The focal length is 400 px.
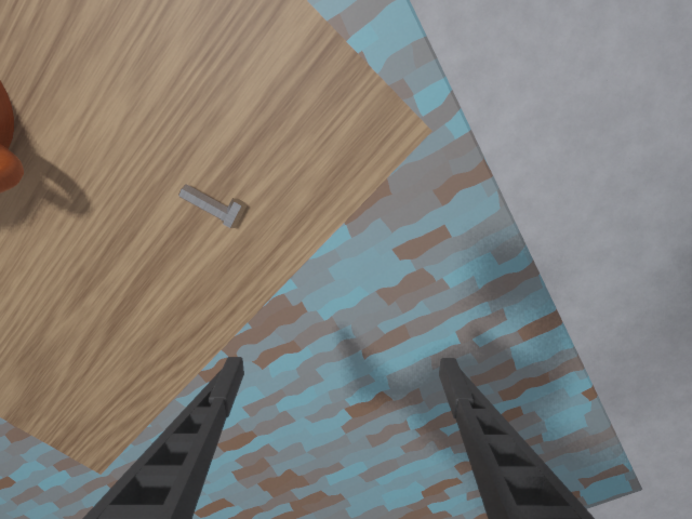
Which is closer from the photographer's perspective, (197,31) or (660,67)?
(197,31)

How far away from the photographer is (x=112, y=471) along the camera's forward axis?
0.349 metres

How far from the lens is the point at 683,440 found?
1.521m

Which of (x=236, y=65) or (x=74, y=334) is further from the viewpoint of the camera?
(x=74, y=334)

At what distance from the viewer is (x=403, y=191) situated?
24.7 centimetres

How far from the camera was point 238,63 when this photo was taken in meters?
0.222

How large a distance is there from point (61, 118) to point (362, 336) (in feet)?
0.772

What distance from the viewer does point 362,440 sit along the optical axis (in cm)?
32.7

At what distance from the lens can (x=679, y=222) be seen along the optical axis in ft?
3.924

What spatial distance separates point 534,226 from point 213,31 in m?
1.190

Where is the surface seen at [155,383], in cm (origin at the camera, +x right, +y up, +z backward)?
(-14.9, -9.7, -31.0)

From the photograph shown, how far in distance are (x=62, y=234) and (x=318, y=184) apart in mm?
175

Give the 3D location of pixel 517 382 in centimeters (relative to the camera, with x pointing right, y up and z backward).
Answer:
(13.0, -9.3, -30.1)

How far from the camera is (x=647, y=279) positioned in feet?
4.168

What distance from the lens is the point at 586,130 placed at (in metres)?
1.104

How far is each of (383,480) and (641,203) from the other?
1.240 meters

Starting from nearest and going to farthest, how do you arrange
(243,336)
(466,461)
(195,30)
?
1. (195,30)
2. (243,336)
3. (466,461)
